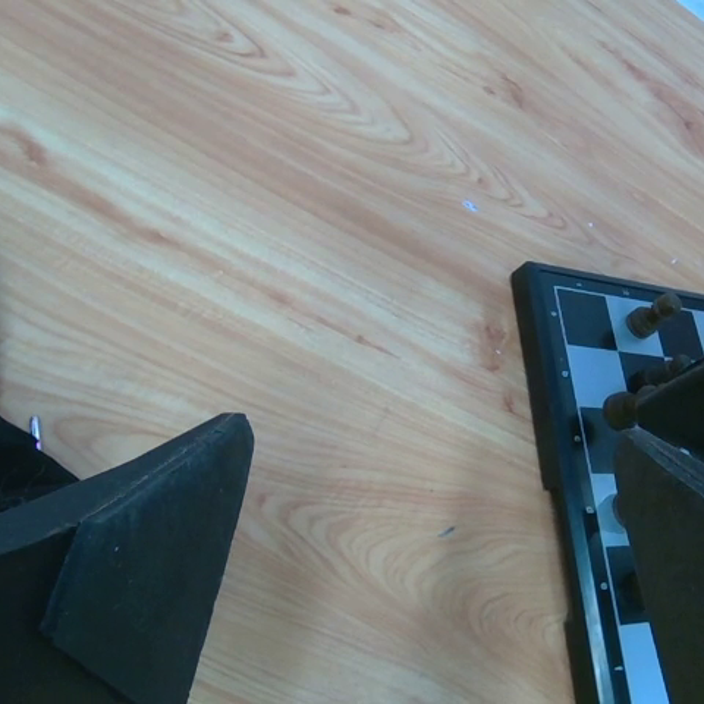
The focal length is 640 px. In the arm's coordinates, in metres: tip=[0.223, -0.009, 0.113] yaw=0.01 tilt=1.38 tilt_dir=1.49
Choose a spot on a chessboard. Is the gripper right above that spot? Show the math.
Chessboard: at (584, 352)
Spot straight below the gripper: (311, 530)
Offset right in the image ≈ 0.121 m
Offset up in the image ≈ 0.096 m
Image right, in the arm's axes = (cos(yaw), sin(yaw)) = (cos(0.01), sin(0.01)) = (1.000, 0.010)
Image up, in the arm's axes = (-sin(yaw), cos(yaw)) = (-0.010, 1.000)
Move = offset right × image right + offset up × image up = 0.121 × (1.000, 0.010) + 0.096 × (-0.010, 1.000) = (0.120, 0.097) m
Target = tip + move = (0.223, -0.009) + (0.120, 0.097) = (0.343, 0.088) m
Length of the move = √(0.120² + 0.097²) = 0.154 m
Lined up (within 0.02 m)? 0.154 ≥ 0.02, so no
